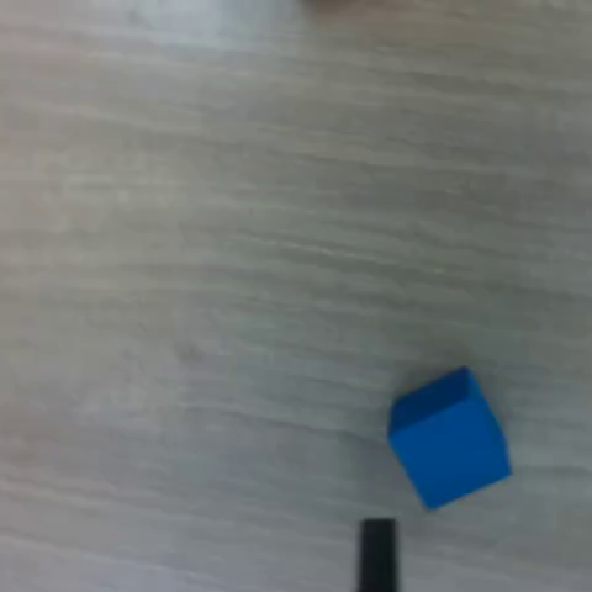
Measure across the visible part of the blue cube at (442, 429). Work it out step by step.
Real span ~ 3.3 cm
Edge pixels: (421, 387), (473, 491)
Apparent span = sqrt((473 - 421)**2 + (491 - 387)**2) = 116 px
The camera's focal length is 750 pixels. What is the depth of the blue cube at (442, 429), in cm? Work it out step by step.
Depth = focal length * real span / apparent span = 750 * 3.3 / 116 = 21.3 cm
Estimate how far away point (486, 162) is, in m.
0.206
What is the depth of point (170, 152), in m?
0.212
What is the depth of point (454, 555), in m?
0.240
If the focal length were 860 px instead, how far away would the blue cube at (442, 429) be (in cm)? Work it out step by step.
Depth = focal length * real span / apparent span = 860 * 3.3 / 116 = 24.5 cm
